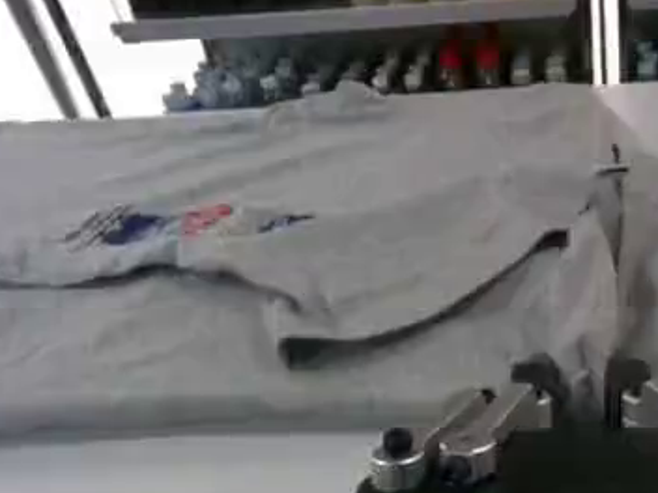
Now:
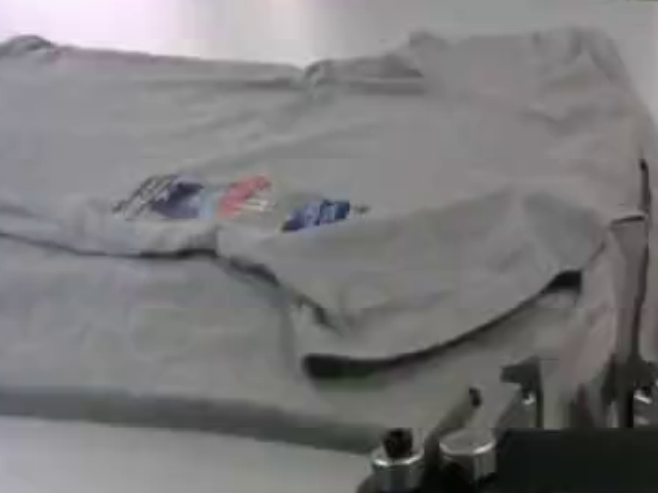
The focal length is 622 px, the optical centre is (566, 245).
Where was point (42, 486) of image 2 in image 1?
out of view
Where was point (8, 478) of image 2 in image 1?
out of view
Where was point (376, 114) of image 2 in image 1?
[199, 328]
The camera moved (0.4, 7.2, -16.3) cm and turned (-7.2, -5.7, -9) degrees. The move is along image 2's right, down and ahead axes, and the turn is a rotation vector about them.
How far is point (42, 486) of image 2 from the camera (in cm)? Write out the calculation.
In image 1: out of view, so can't triangulate
Estimated depth ≈ 23.0 cm
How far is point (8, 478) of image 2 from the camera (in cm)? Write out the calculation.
In image 1: out of view, so can't triangulate
Estimated depth ≈ 23.2 cm
